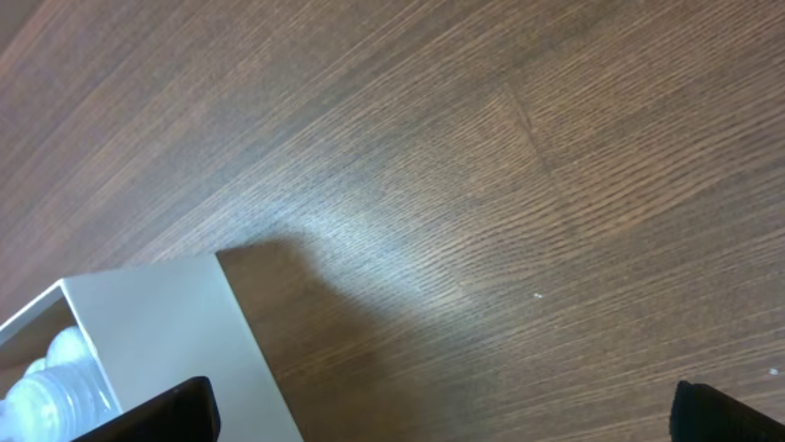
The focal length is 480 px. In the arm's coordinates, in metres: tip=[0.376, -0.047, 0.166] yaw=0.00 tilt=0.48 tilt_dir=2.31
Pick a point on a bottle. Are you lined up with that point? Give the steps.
Bottle: at (57, 406)
Spot straight below the gripper: (564, 268)
Error right in the image ≈ -0.241 m
Error up in the image ≈ -0.070 m
Image right, in the arm's axes = (cos(yaw), sin(yaw)) = (cos(0.00), sin(0.00)) = (1.000, 0.000)
Image up, in the arm's axes = (-sin(yaw), cos(yaw)) = (0.000, 1.000)
Move = error right × image right + error up × image up = -0.241 × (1.000, 0.000) + (-0.070) × (0.000, 1.000) = (-0.241, -0.070) m
New position = tip + move = (0.376, -0.047) + (-0.241, -0.070) = (0.135, -0.117) m
Length of the move = √((-0.241)² + (-0.070)²) = 0.251 m
Lined up (within 0.02 m)? 0.251 ≥ 0.02, so no
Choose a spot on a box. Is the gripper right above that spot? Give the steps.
Box: at (158, 315)
Spot straight below the gripper: (564, 268)
Error right in the image ≈ -0.240 m
Error up in the image ≈ -0.037 m
Image right, in the arm's axes = (cos(yaw), sin(yaw)) = (cos(0.00), sin(0.00)) = (1.000, 0.000)
Image up, in the arm's axes = (-sin(yaw), cos(yaw)) = (0.000, 1.000)
Move = error right × image right + error up × image up = -0.240 × (1.000, 0.000) + (-0.037) × (0.000, 1.000) = (-0.240, -0.037) m
New position = tip + move = (0.376, -0.047) + (-0.240, -0.037) = (0.136, -0.084) m
Length of the move = √((-0.240)² + (-0.037)²) = 0.243 m
Lined up (within 0.02 m)? 0.243 ≥ 0.02, so no
